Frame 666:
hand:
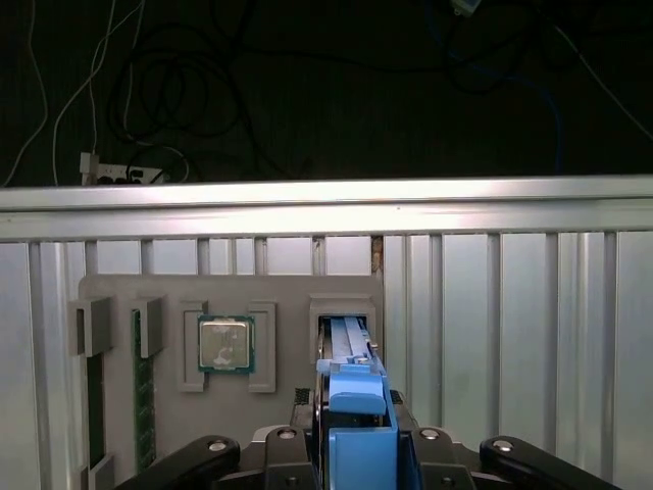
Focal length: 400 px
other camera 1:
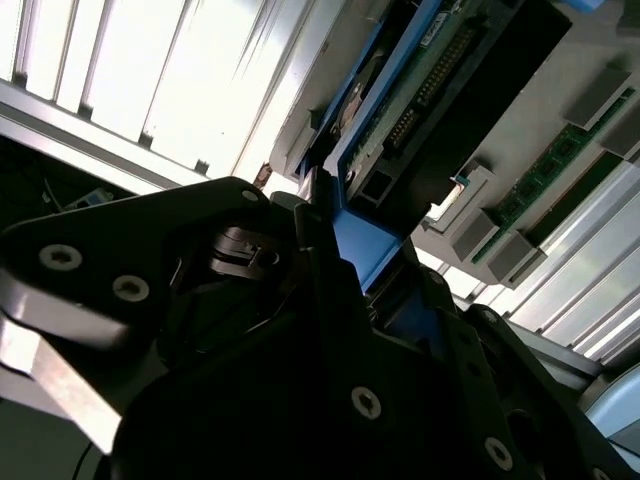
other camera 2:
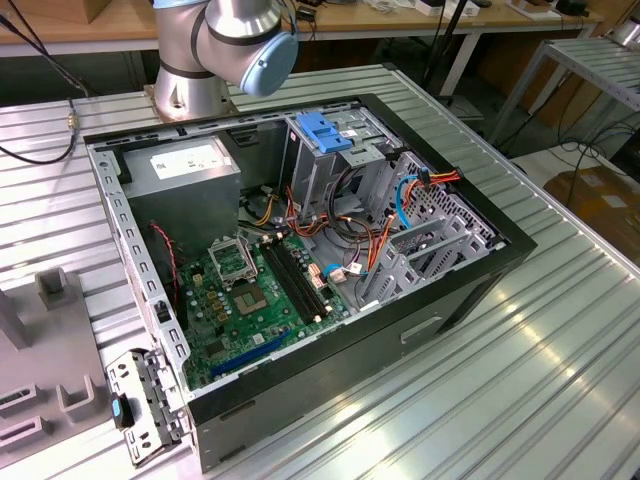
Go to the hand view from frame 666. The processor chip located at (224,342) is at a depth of 26 cm.
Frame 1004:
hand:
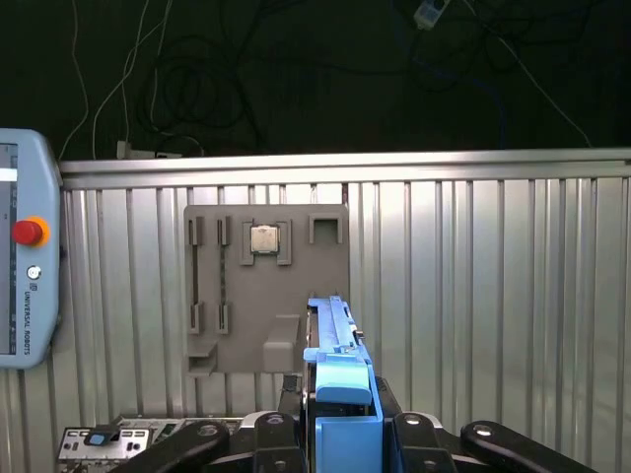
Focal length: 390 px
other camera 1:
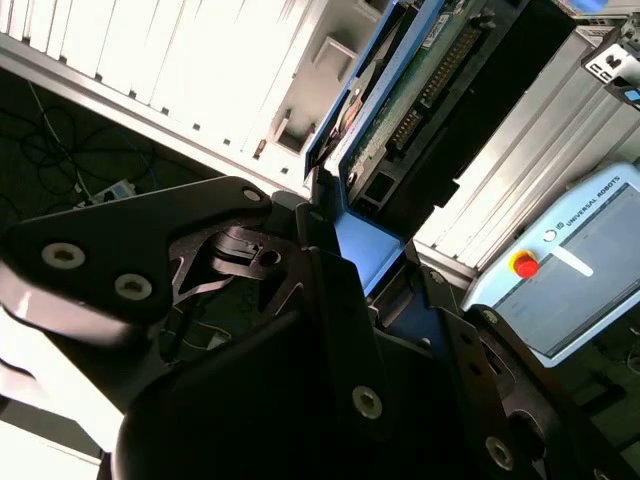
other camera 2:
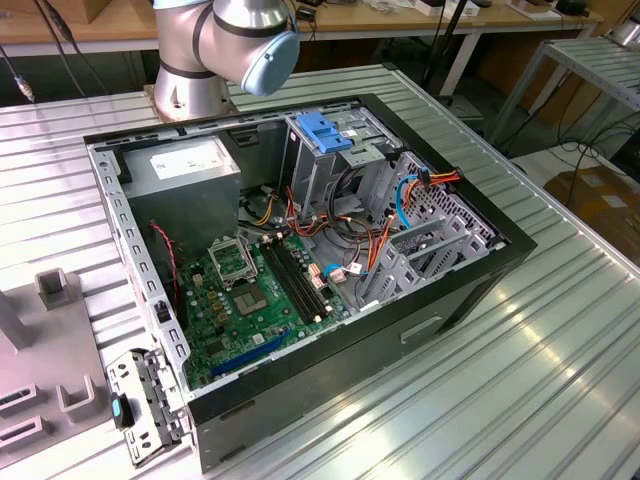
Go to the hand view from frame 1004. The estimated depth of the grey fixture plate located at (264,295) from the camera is 50 cm.
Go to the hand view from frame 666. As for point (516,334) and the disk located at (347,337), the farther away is point (516,334).
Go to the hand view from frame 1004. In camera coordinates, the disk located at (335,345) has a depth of 15 cm.
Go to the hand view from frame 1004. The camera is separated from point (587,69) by 131 cm.
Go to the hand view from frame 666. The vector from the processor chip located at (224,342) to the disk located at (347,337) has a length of 10 cm.
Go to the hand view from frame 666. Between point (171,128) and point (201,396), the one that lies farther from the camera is point (171,128).
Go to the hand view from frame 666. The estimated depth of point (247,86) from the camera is 111 cm.
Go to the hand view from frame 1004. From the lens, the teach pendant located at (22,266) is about 47 cm away.
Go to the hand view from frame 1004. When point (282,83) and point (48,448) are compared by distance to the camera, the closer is point (48,448).
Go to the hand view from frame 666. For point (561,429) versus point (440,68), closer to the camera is point (561,429).
